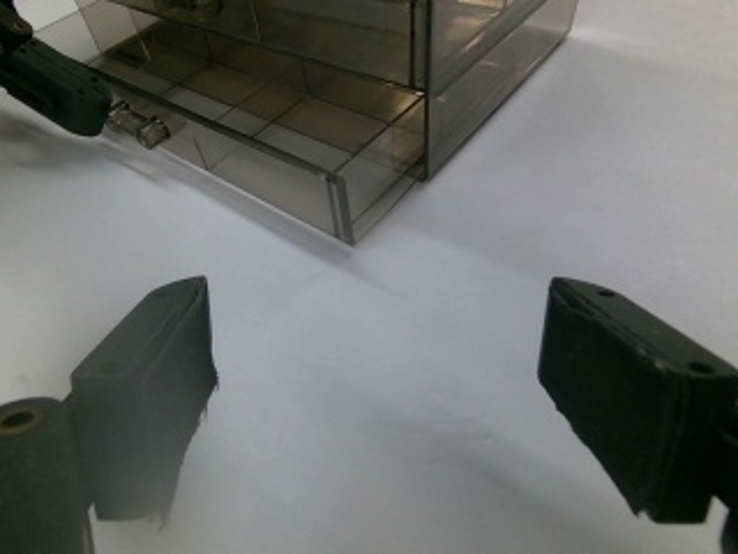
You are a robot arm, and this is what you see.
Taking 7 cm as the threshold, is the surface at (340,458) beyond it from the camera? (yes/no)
Yes.
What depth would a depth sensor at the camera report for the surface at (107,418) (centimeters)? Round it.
6 cm.
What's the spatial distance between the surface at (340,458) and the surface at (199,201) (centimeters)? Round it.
12 cm.
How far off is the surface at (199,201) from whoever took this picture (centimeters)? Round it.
20 cm.
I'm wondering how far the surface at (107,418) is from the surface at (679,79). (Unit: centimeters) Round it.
25 cm.
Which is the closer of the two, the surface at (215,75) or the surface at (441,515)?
The surface at (441,515).
